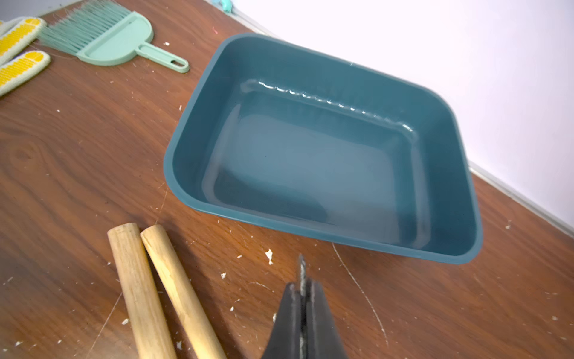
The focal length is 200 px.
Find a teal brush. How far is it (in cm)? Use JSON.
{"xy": [104, 34], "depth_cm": 32.9}
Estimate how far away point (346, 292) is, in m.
0.243
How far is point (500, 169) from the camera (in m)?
0.366
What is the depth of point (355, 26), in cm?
33.2
